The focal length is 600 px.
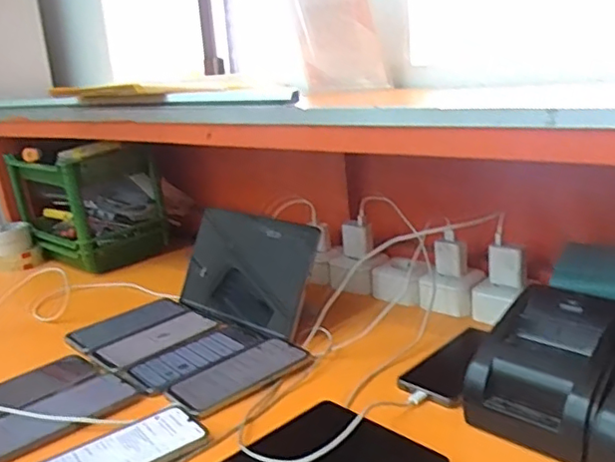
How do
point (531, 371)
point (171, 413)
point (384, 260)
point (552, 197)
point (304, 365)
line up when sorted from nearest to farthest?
point (531, 371) → point (171, 413) → point (304, 365) → point (552, 197) → point (384, 260)

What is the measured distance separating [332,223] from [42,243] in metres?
0.645

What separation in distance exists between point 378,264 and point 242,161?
1.226ft

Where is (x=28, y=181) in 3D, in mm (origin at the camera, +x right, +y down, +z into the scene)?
(-622, -111, 1336)

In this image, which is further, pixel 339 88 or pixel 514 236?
pixel 339 88

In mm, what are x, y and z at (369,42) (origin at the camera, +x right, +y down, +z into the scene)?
(96, -292, 922)

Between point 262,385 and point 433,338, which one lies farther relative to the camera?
point 433,338

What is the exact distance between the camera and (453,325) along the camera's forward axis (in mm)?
843

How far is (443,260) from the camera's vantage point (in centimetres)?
88.3

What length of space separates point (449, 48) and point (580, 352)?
0.568 metres

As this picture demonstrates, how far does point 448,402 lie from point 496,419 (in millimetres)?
72

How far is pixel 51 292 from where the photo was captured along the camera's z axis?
0.961 metres

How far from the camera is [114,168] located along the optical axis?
1213 mm

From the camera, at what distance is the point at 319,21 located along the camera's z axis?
0.934 metres

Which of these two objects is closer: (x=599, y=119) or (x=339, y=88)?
(x=599, y=119)

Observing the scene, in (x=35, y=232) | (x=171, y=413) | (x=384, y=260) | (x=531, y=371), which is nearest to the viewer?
(x=531, y=371)

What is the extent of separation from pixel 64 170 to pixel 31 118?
0.692 ft

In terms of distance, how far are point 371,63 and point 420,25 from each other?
10.2cm

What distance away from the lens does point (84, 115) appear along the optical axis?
43.88 inches

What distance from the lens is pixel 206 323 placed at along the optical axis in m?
0.882

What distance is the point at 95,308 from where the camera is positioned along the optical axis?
39.76 inches

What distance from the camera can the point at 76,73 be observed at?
156.7 cm

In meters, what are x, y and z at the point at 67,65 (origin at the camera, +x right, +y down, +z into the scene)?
(-0.629, -0.433, 1.564)
